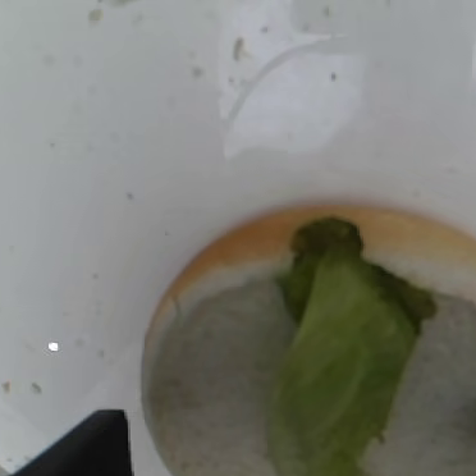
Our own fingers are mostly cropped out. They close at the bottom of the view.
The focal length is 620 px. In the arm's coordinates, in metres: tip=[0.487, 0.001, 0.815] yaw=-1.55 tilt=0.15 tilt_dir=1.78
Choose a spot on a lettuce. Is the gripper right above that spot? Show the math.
Lettuce: pixel (357, 314)
Going straight down, the gripper lands at: (314, 447)
Gap right in the image: about 0.007 m
Gap up in the image: about 0.029 m
Image right, in the arm's axes = (cos(yaw), sin(yaw)) = (cos(-1.55), sin(-1.55)) = (0.021, -1.000)
Image up, in the arm's axes = (-sin(yaw), cos(yaw)) = (1.000, 0.021)
Move = gap right * image right + gap up * image up = 0.007 * (0.021, -1.000) + 0.029 * (1.000, 0.021) = (0.029, -0.006) m
New position = tip + move = (0.487, 0.001) + (0.029, -0.006) = (0.516, -0.005) m
Length of the move = sqrt(0.029^2 + (-0.006)^2) = 0.030 m
Lined up (within 0.02 m)? 0.030 >= 0.02, so no
